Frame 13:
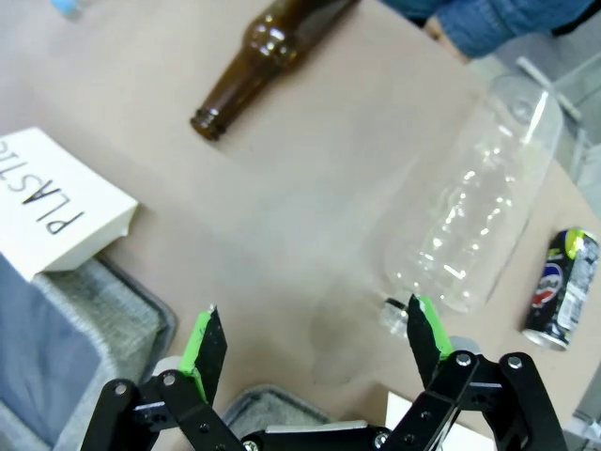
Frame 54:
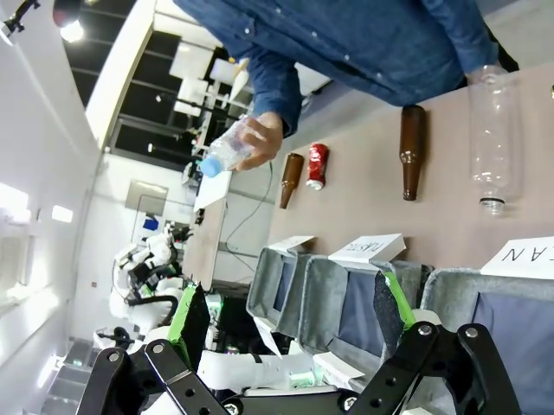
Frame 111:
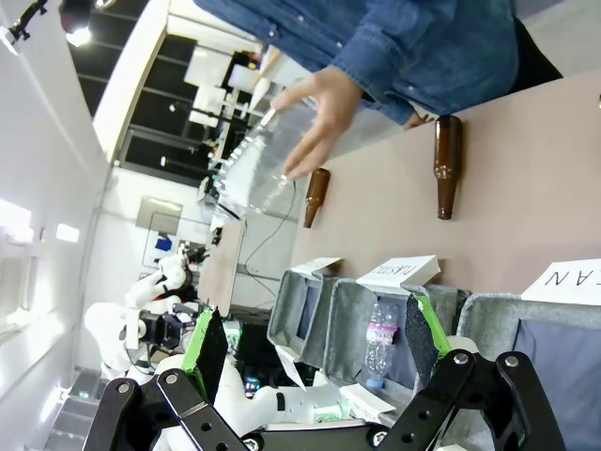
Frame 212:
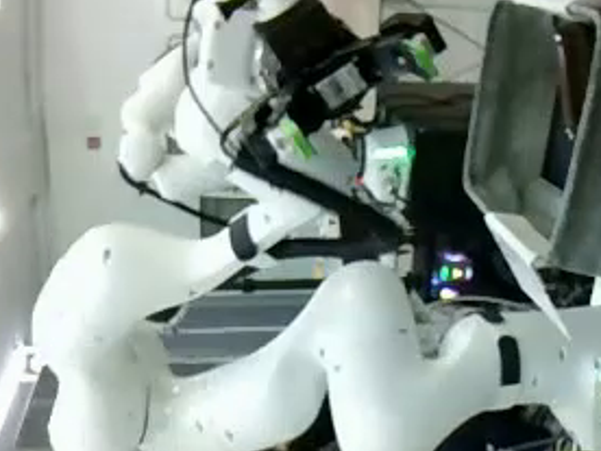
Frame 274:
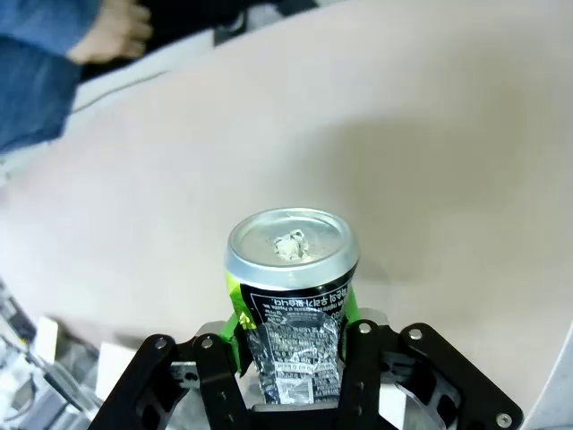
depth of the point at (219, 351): 0.10 meters
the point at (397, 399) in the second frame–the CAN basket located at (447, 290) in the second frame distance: 0.37 meters
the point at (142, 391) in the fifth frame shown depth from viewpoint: 0.08 meters
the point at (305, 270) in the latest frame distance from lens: 0.10 meters
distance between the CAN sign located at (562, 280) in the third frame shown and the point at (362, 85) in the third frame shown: 0.32 meters
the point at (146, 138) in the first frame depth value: 0.20 meters
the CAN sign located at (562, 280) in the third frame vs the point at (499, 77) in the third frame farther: the point at (499, 77) in the third frame
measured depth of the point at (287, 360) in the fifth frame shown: 0.12 meters
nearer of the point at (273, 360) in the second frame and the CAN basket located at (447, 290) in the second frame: the CAN basket located at (447, 290) in the second frame
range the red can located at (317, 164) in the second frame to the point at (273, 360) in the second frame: 0.60 meters
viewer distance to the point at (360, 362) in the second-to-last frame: 0.85 meters
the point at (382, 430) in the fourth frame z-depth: 0.83 meters
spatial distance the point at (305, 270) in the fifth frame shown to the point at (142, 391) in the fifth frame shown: 0.06 meters
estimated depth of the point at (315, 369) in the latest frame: 0.12 meters
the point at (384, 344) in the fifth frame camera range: 0.10 meters
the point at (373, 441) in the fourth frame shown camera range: 0.84 meters
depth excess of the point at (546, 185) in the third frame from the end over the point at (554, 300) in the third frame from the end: 0.10 meters
